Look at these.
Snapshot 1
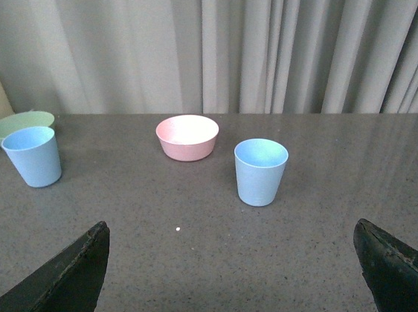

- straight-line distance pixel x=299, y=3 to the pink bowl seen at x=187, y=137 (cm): 35.1
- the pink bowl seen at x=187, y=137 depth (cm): 64.0
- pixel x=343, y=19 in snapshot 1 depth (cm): 63.3
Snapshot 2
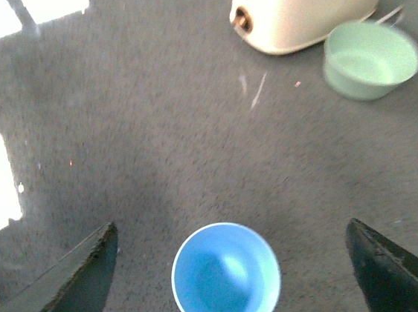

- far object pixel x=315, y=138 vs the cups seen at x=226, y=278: pixel x=315, y=138
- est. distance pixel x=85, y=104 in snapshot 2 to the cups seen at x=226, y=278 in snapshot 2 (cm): 29.2
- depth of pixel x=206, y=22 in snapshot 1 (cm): 62.4
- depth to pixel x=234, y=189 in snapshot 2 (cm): 34.8
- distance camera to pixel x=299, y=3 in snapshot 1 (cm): 59.7
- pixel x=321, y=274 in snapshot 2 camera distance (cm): 30.1
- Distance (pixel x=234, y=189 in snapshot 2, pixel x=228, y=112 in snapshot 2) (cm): 11.6
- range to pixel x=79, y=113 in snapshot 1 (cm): 77.8
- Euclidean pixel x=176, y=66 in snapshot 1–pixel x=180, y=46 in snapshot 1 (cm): 4.9
